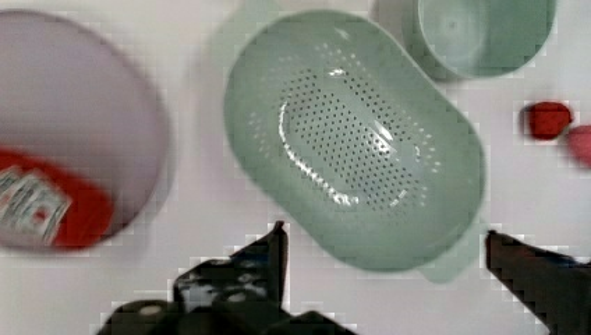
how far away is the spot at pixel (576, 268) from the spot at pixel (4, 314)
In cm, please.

50.3 cm

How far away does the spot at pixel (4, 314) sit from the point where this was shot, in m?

0.431 m

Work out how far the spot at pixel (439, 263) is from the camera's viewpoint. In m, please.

0.435 m

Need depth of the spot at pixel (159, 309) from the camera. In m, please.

0.096 m

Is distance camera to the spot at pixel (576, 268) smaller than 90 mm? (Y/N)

N

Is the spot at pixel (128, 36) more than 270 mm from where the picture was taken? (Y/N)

Y

